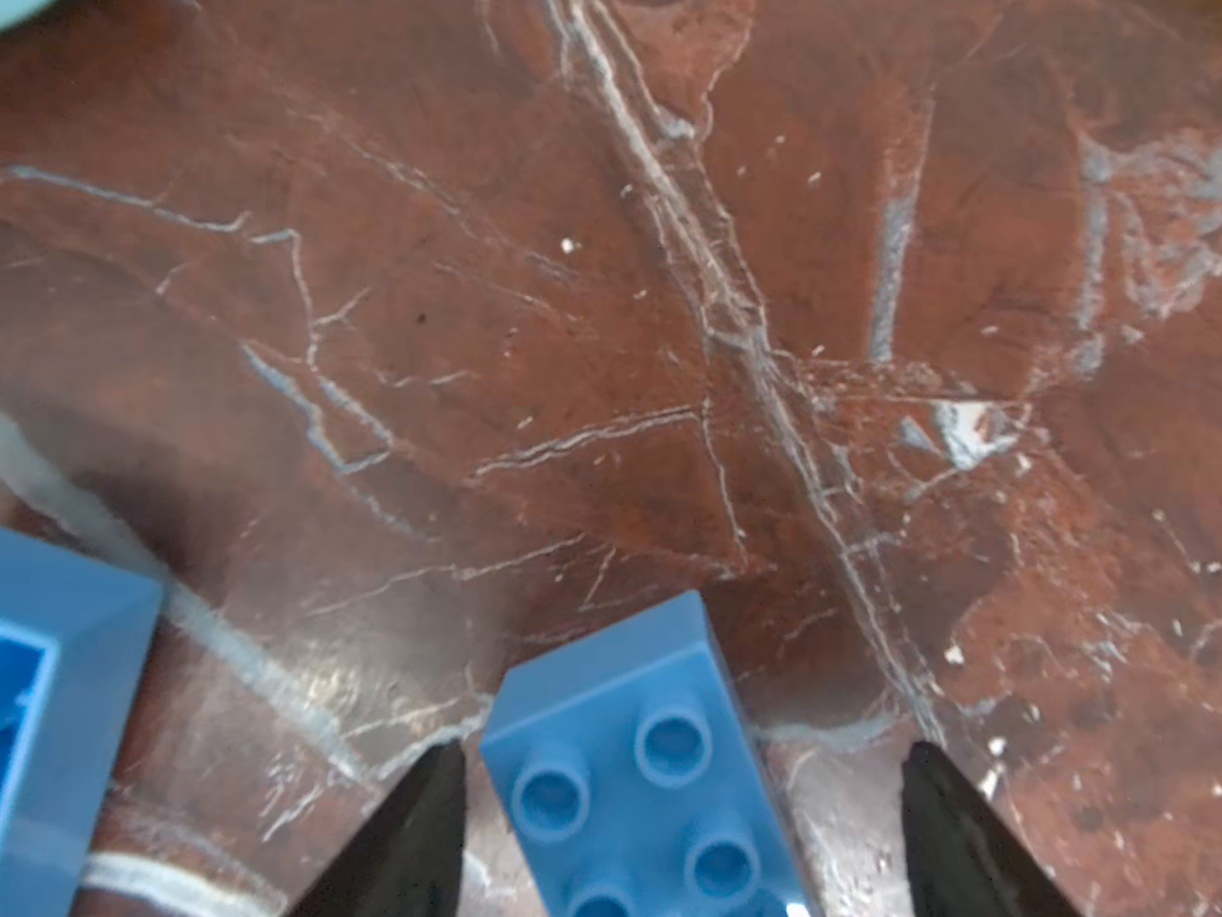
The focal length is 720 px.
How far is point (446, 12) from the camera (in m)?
0.10
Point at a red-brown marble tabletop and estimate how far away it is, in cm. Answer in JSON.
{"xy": [880, 183], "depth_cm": 10.7}
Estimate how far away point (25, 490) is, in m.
0.10
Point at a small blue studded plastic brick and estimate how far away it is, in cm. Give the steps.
Pixel: (659, 850)
Edge pixels: (541, 896), (774, 807)
Size in the image = sqrt((774 - 541)^2 + (896 - 807)^2) = 249 px
True size ≈ 3.1 cm
Depth = focal length * true size / size in the image = 720 * 3.1 / 249 = 9.0 cm
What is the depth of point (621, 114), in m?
0.10
